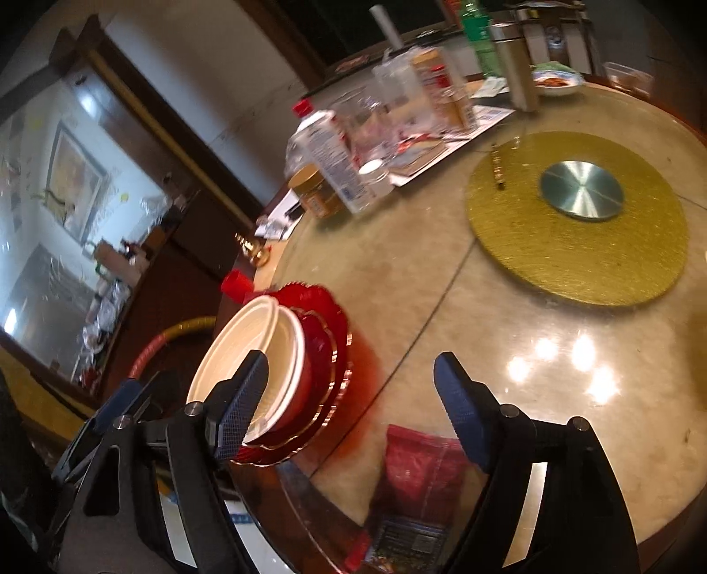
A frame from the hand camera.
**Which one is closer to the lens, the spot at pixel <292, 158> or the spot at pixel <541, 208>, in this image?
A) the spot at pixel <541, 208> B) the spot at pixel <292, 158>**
A)

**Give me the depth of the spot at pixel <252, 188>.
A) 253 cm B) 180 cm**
B)

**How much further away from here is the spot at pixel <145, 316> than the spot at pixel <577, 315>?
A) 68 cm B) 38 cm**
A)

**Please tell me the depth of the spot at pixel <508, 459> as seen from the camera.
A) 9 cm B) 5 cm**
B)

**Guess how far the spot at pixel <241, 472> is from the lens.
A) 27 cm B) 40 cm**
A)

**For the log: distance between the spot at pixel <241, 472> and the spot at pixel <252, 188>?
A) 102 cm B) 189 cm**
B)

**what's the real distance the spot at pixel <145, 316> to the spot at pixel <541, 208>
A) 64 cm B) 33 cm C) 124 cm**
C)

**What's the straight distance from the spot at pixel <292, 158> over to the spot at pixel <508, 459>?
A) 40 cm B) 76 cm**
B)

